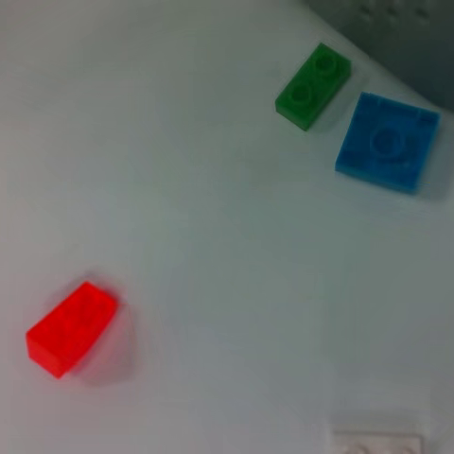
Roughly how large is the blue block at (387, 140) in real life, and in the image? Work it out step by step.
Physical span ≈ 3.4 cm
Endpoints: (373, 183), (400, 103)
Span in the image = √((400 − 373)² + (183 − 103)²) = 84 px
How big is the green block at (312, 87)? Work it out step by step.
Physical span ≈ 3.3 cm
Endpoints: (288, 119), (339, 54)
Span in the image = √((339 − 288)² + (119 − 54)²) = 83 px
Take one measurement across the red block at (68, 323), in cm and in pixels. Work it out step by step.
Physical span ≈ 2.0 cm
Endpoints: (55, 308), (89, 347)
Span in the image = √((89 − 55)² + (347 − 308)²) = 52 px
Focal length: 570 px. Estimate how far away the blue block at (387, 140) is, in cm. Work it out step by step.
Depth = focal length × physical span / span in the image = 570 × 3.4 / 84 = 23.1 cm
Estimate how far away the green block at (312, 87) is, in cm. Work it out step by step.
Depth = focal length × physical span / span in the image = 570 × 3.3 / 83 = 22.7 cm
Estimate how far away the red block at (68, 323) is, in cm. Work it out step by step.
Depth = focal length × physical span / span in the image = 570 × 2.0 / 52 = 21.9 cm
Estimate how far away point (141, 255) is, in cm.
23.6
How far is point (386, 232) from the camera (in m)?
0.229
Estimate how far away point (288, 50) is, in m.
0.249
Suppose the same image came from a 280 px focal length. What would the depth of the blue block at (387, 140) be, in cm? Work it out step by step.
Depth = focal length × physical span / span in the image = 280 × 3.4 / 84 = 11.3 cm
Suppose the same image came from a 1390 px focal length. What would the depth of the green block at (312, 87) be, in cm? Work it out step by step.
Depth = focal length × physical span / span in the image = 1390 × 3.3 / 83 = 55.3 cm
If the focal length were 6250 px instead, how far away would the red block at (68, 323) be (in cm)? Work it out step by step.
Depth = focal length × physical span / span in the image = 6250 × 2.0 / 52 = 240.4 cm
